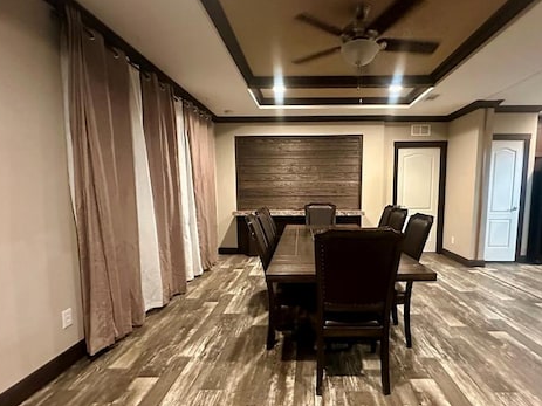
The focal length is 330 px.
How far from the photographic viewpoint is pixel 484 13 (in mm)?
2585

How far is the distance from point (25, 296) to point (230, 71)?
275 cm

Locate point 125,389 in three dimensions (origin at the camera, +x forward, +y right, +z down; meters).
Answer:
(2.15, -0.91, 1.19)

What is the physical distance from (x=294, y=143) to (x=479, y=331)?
14.1 ft

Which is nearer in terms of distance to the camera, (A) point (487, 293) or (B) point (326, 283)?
(B) point (326, 283)

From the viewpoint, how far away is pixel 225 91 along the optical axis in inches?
178

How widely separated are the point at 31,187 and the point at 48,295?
693 millimetres

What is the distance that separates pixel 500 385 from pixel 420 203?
4.42 meters

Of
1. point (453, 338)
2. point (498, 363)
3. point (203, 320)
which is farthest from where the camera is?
point (203, 320)

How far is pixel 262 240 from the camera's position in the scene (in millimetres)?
2653

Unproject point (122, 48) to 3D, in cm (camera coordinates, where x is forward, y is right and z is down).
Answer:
(306, -125, -130)

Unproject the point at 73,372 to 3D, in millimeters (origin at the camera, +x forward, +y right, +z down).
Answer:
(2353, -1345, 1174)

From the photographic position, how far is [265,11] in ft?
9.07

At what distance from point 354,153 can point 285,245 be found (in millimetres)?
3511

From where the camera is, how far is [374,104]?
5.22m

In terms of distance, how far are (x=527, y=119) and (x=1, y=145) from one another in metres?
6.45

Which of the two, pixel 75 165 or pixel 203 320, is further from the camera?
pixel 203 320

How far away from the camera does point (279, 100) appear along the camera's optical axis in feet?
17.5

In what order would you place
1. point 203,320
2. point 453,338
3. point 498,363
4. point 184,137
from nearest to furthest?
point 498,363
point 453,338
point 203,320
point 184,137

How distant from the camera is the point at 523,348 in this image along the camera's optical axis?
2.43m

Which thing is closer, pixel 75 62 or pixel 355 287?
pixel 355 287

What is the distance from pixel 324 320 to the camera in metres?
1.99

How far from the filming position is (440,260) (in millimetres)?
5446
